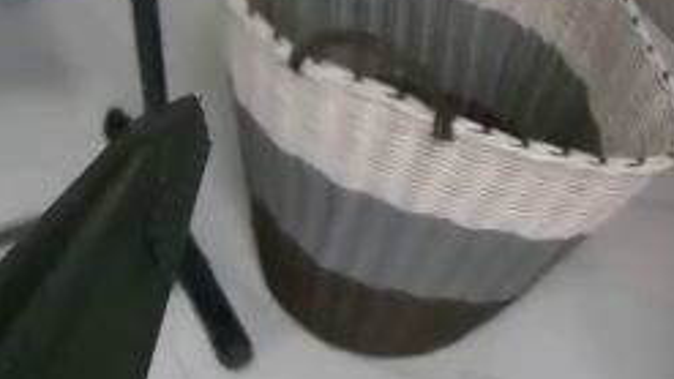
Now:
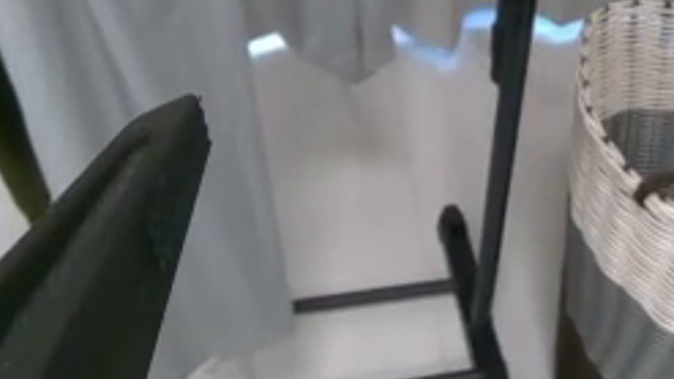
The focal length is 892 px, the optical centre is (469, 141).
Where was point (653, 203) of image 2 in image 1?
[309, 68]
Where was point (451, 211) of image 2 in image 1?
[115, 113]
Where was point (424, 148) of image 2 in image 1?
[70, 52]
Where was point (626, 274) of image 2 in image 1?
[299, 143]
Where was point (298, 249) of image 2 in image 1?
out of view
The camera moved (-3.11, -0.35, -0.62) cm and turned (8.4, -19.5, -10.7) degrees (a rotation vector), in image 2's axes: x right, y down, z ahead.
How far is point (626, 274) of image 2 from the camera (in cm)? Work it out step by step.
In image 1: (299, 143)
Lens distortion: small
Corrected for the turn = (299, 143) rotated by (-8.4, 19.5, 10.7) degrees = (594, 272)
Parallax in x = 594 − 626 = -32 px
Pixels from centre = 594 − 469 = 125 px
Depth = (focal length × move right − pixels from centre × move ahead) / parallax = (892 × (-3.11) − 125 × (-0.62)) / (-32) = (-2774.12 − (-77.5)) / (-32) = -2696.62 / (-32) = 84.3 cm
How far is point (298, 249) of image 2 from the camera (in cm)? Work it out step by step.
In image 1: out of view, so can't triangulate
Depth by eye ≈ 126.7 cm
